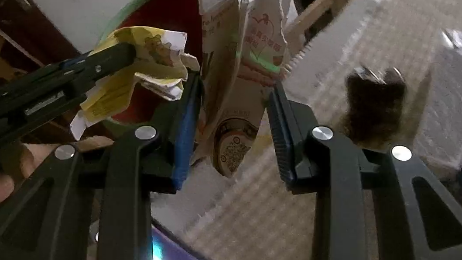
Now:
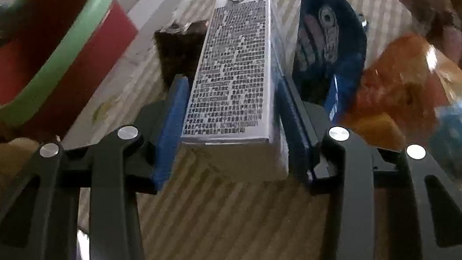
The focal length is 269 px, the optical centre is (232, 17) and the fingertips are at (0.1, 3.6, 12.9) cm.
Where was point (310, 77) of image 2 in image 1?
out of view
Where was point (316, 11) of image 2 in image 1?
out of view
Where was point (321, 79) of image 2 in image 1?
out of view
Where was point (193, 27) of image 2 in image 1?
[390, 76]
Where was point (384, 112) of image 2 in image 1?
out of view
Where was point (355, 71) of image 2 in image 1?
out of view
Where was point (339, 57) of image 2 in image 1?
out of view
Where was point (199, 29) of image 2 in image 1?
[394, 77]
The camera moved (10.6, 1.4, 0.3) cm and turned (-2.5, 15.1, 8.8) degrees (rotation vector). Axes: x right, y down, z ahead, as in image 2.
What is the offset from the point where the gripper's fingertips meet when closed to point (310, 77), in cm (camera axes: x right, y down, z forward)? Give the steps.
Same point in image 1: out of view, so can't triangulate
Depth by eye ≈ 16.4 cm
Right of the camera ≈ 5.0 cm
Down from the camera ≈ 3.8 cm
From the fingertips = (right, down, depth) - fingertips = (5.0, 3.8, 16.4) - (0.1, 3.6, 12.9) = (4.9, 0.2, 3.5) cm
Is that point where the fingertips would close? no
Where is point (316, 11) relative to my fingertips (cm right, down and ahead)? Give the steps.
Same point in image 1: out of view, so can't triangulate
Depth by eye ≈ 17.1 cm
Right of the camera ≈ 5.5 cm
Down from the camera ≈ -0.4 cm
From the fingertips = (right, down, depth) - fingertips = (5.5, -0.4, 17.1) - (0.1, 3.6, 12.9) = (5.4, -4.0, 4.2) cm
Is that point where the fingertips would close? no
